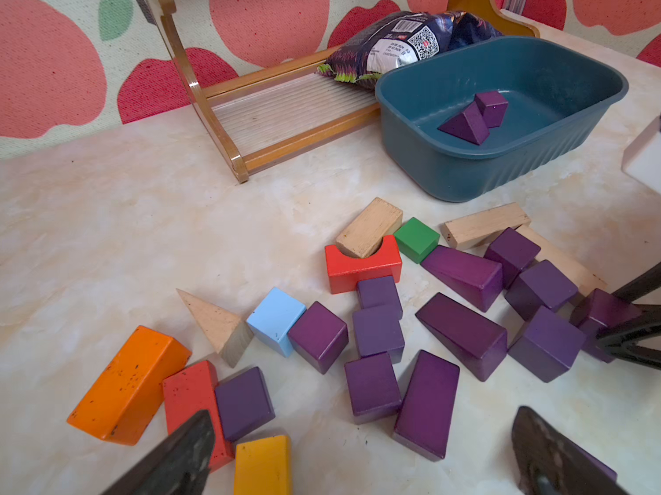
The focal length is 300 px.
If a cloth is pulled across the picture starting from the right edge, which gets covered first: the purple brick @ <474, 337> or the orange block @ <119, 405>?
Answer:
The purple brick
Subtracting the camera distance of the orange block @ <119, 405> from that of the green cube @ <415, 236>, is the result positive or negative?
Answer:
Positive
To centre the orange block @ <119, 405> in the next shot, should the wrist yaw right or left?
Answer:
Left
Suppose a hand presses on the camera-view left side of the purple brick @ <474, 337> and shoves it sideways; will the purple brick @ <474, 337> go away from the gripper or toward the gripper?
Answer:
Away from the gripper
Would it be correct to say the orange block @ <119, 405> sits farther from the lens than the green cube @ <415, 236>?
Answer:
No
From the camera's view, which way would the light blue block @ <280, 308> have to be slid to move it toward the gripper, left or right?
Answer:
Right
